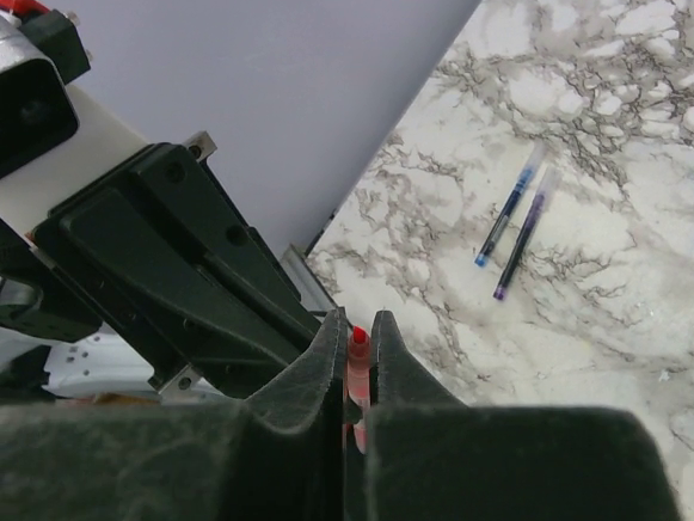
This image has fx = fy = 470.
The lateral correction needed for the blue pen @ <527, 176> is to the right.
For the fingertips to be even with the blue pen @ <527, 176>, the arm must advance 29.8 centimeters.
